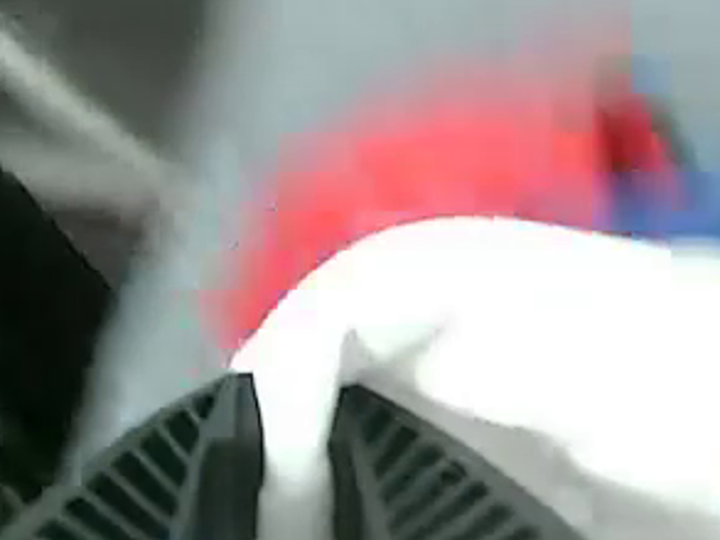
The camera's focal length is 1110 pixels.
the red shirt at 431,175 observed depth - 14.4 inches.
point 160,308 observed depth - 18.1 inches.
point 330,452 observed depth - 4.9 inches.
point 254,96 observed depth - 18.8 inches.
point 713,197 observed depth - 12.3 inches.
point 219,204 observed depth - 18.3 inches.
